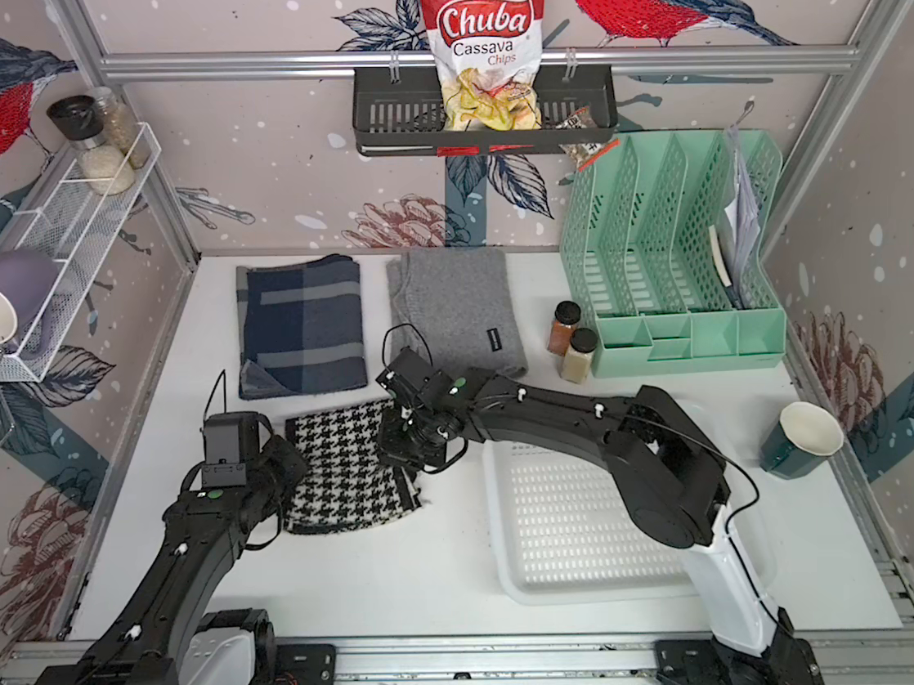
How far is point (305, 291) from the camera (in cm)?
115.3
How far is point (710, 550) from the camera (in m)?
0.56
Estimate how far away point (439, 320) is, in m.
1.08
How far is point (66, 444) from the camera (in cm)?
88.9
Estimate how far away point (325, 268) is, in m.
1.19
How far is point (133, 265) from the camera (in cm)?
111.7
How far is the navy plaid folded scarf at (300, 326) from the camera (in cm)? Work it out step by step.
Actual size ≈ 22.9 cm
Edge pixels: (237, 330), (362, 322)
Apparent size = sqrt((362 - 237)^2 + (330 - 322)^2) = 125 px
Focal length ≈ 590 px
Depth = focal length * actual size / apparent size = 590 * 22.9 / 125 = 108.1 cm
